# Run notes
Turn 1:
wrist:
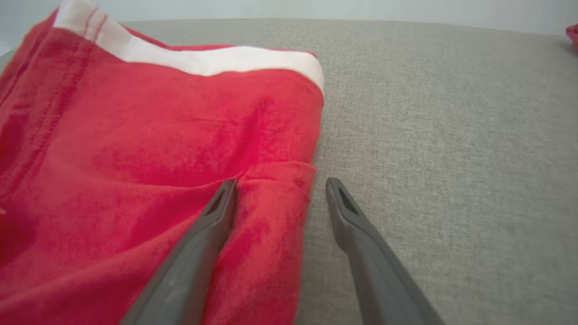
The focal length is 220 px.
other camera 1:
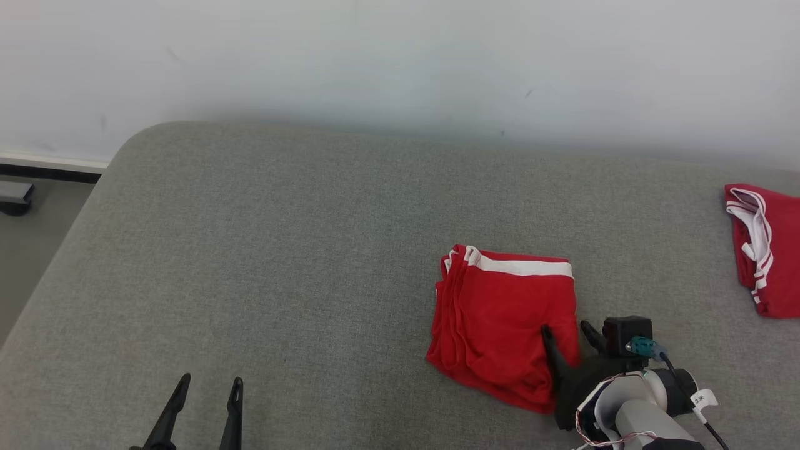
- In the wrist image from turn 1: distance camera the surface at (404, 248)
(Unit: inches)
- approximately 3.8 inches
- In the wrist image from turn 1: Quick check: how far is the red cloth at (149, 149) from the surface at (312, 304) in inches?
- approximately 3.9 inches
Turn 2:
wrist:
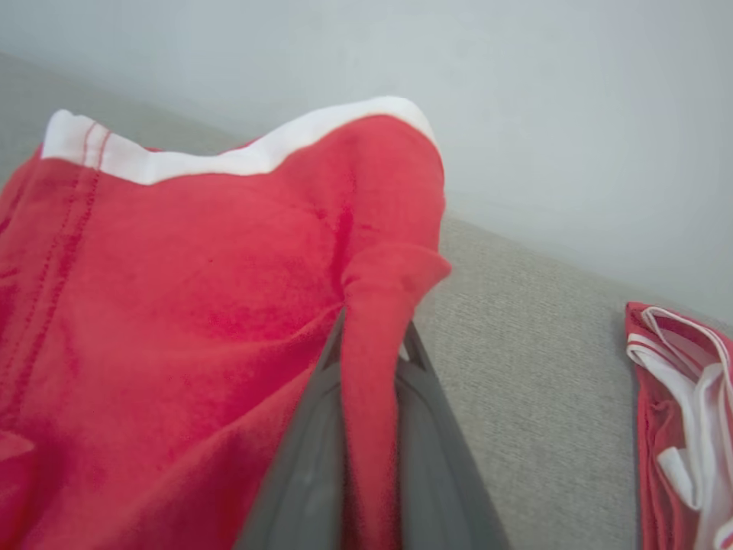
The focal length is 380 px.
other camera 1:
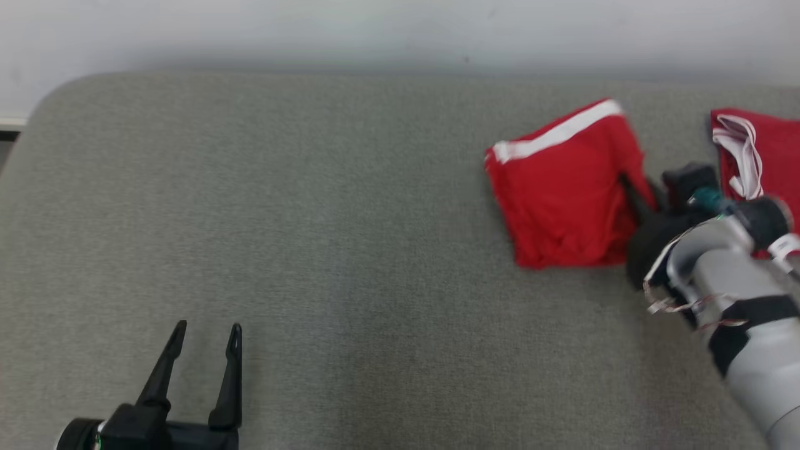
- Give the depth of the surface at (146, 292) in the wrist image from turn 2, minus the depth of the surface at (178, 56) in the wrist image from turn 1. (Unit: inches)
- 2.3 inches
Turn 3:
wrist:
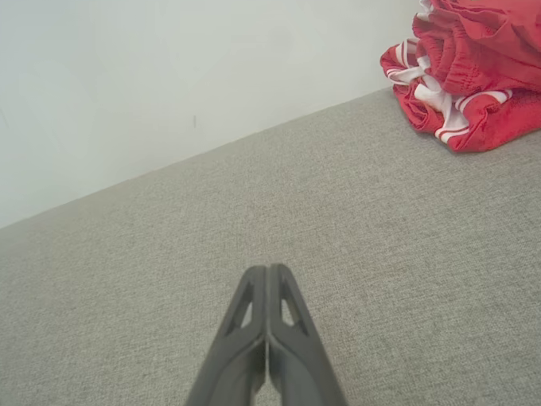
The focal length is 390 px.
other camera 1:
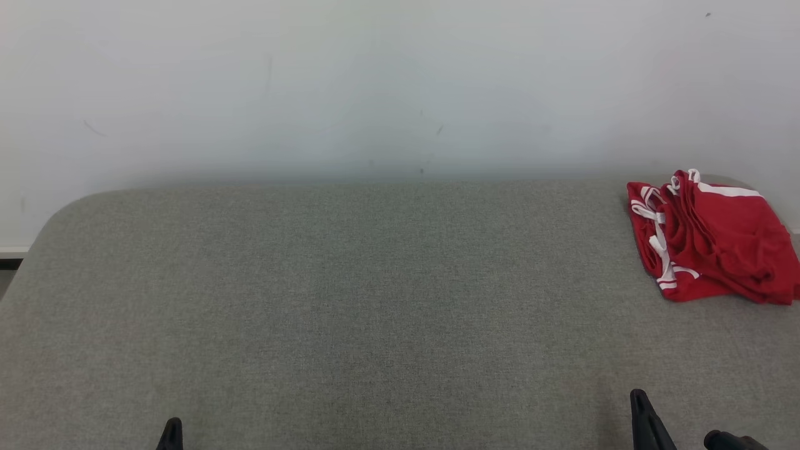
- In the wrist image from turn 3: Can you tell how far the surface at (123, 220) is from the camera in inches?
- approximately 14.2 inches
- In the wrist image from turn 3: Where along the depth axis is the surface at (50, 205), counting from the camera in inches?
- approximately 27.4 inches
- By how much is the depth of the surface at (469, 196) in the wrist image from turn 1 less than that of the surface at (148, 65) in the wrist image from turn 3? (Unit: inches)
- 19.7 inches
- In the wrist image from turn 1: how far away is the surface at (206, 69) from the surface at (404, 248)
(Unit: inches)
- approximately 5.2 inches
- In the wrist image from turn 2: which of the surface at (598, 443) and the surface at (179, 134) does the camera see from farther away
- the surface at (179, 134)
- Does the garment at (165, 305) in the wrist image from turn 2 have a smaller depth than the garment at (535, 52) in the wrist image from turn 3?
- yes
